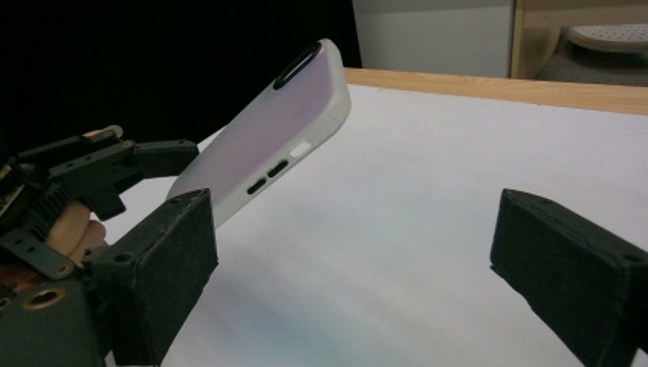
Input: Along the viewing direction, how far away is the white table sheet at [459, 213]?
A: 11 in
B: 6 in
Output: A
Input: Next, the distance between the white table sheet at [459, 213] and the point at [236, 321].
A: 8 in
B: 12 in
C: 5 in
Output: A
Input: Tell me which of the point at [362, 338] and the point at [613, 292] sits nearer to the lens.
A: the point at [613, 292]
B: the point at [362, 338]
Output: A
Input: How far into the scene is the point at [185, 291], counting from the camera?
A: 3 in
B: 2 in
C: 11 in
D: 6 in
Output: A
